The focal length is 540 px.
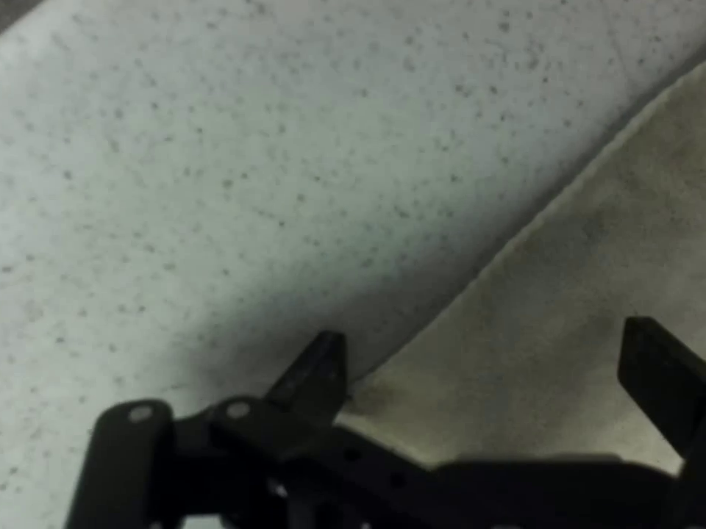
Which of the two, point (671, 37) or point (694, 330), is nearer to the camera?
point (671, 37)

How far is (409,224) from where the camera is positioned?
14.4 centimetres

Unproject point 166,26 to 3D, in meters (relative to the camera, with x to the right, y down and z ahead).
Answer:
(-0.038, -0.048, 0.110)

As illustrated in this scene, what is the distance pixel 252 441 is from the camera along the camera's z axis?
0.346 ft

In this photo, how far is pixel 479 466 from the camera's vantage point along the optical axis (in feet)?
0.307

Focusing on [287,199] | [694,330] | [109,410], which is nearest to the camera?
[109,410]

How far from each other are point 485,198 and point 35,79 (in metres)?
0.108

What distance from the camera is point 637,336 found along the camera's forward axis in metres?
0.146

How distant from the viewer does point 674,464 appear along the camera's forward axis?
221 mm

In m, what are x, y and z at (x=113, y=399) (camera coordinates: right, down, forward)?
(-0.061, 0.034, 0.139)

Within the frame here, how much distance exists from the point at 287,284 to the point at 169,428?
4.8 centimetres

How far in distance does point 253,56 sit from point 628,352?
0.128m

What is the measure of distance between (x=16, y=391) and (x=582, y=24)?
166mm

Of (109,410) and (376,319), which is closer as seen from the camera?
(109,410)

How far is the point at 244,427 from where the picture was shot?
0.361 feet

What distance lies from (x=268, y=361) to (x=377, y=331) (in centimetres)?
3.2

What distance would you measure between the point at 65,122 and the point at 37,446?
83 millimetres

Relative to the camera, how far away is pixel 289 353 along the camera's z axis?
149mm

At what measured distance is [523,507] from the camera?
8.0 cm

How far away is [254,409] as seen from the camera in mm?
112

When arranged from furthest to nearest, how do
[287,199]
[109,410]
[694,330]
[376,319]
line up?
[694,330] → [376,319] → [287,199] → [109,410]

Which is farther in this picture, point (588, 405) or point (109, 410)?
point (588, 405)

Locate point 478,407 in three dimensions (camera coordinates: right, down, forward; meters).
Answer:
(0.042, 0.048, 0.178)
